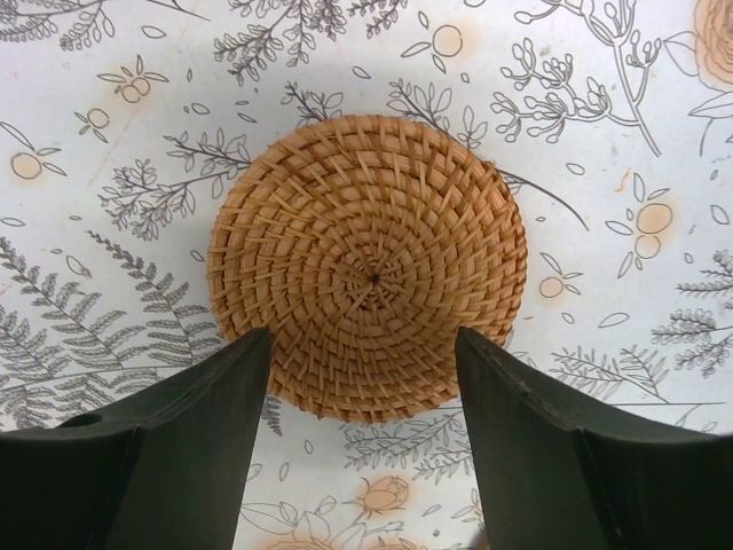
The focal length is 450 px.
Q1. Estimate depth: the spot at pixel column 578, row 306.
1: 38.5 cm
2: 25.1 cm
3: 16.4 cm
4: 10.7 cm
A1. 3

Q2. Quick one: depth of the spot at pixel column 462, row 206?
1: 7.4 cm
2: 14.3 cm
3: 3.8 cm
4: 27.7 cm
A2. 2

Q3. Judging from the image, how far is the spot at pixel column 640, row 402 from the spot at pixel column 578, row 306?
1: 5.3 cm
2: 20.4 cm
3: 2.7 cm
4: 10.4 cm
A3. 1

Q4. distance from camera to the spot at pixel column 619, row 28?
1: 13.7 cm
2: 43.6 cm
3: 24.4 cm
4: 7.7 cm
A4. 1

